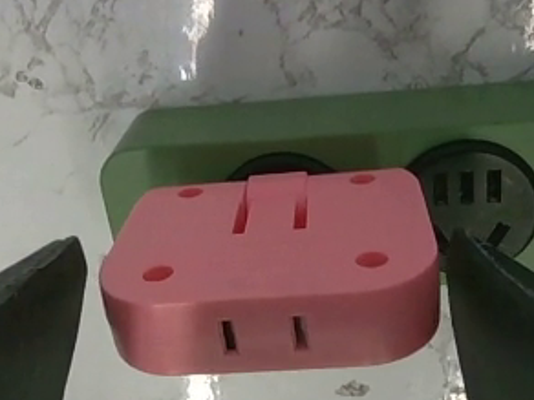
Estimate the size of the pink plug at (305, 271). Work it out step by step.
True size ≈ 6.2 cm
Endpoints: (101, 282), (437, 264)
Size in pixels = √((437 - 101)² + (282 - 264)²) = 336 px
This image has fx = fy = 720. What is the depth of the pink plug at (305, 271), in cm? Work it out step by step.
Distance = focal length · true size / size in pixels = 720 · 6.2 / 336 = 13.3 cm
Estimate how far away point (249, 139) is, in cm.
17.7
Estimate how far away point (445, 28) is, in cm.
18.9
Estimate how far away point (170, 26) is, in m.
0.20
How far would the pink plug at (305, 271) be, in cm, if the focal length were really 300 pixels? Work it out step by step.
Distance = focal length · true size / size in pixels = 300 · 6.2 / 336 = 5.5 cm
